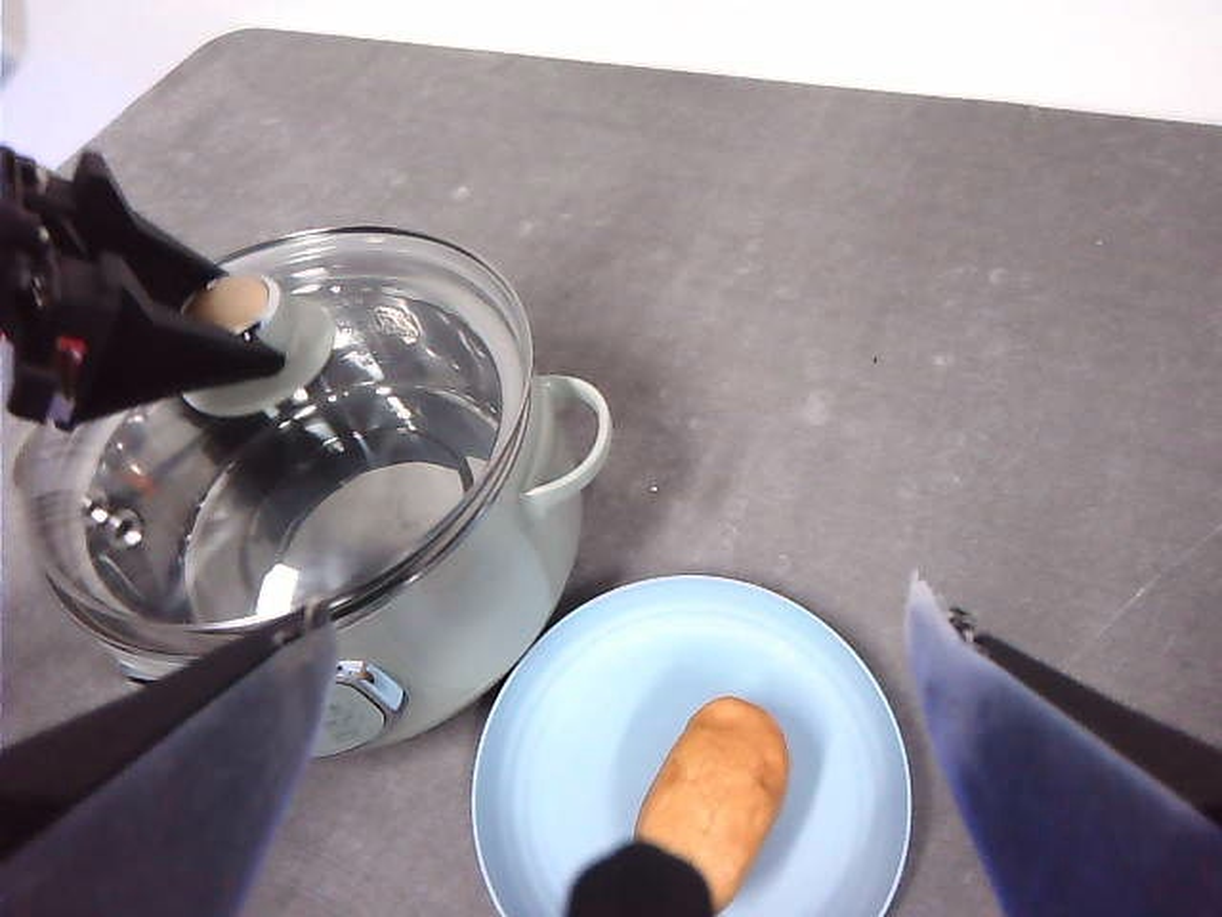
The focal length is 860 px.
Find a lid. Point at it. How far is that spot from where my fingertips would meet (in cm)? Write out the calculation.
Where the fingertips would meet: pixel (625, 621), depth ≈ 13.4 cm
Lid: pixel (188, 524), depth ≈ 47.0 cm
Forward = object depth - fingertip depth = 47.0 - 13.4 = 33.6 cm
Right of the fingertips ≈ -23.8 cm
Down from the fingertips ≈ 1.1 cm
Straight-line distance = sqrt(forward^2 + right^2 + down^2) = sqrt(33.6^2 + (-23.8)^2 + 1.1^2) = 41.2 cm
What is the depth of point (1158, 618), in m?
0.424
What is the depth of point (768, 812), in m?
0.358
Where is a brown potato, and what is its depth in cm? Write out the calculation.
Location: (711, 807)
Edge pixels: (685, 859), (760, 708)
Apparent span = sqrt((760 - 685)^2 + (859 - 708)^2) = 169 px
Real span ≈ 7.1 cm
Distance = focal length * real span / apparent span = 860 * 7.1 / 169 = 36.1 cm
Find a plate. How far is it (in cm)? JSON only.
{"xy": [587, 717], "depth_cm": 43.5}
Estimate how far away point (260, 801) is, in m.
0.074
